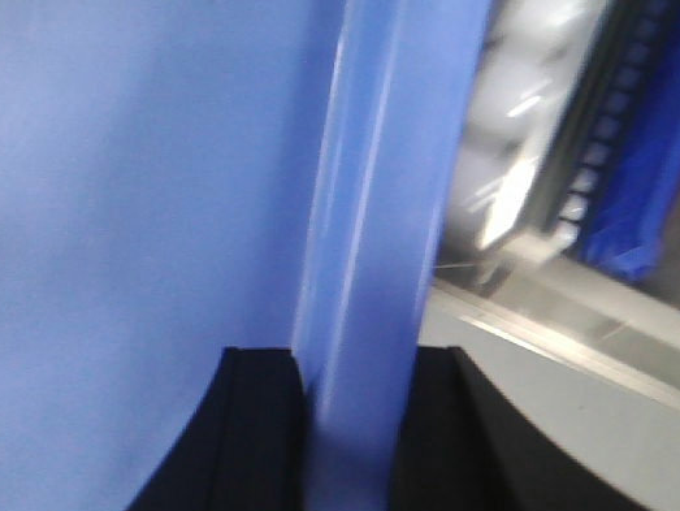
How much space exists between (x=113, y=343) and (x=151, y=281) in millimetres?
20

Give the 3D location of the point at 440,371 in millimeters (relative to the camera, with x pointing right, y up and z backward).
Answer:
(15, -18, -101)

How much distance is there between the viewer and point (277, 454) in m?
0.082

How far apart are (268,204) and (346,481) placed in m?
0.098

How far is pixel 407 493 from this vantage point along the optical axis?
80mm

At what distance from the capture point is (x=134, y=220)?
179 mm

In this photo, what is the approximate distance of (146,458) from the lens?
0.183 m

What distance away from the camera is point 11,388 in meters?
0.177

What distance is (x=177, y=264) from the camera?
18.1 cm

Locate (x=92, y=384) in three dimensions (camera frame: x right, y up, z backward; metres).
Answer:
(-0.068, -0.035, -0.180)

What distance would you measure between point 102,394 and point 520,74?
7.32 inches

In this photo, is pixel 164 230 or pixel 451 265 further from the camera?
pixel 451 265

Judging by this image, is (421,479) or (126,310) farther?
(126,310)

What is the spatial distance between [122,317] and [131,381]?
1.8 centimetres

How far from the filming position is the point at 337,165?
0.159 metres

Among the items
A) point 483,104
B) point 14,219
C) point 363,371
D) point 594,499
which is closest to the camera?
point 594,499

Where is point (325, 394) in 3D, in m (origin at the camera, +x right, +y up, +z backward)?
(-0.002, -0.021, -0.098)

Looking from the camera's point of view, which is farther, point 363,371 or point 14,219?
point 14,219

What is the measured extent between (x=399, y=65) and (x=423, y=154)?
1.4 centimetres

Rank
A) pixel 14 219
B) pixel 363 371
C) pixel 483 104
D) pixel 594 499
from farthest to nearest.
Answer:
pixel 483 104
pixel 14 219
pixel 363 371
pixel 594 499

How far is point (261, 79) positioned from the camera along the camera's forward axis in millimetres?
181

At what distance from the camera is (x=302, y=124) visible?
0.596 ft

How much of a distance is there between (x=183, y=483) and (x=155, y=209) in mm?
115
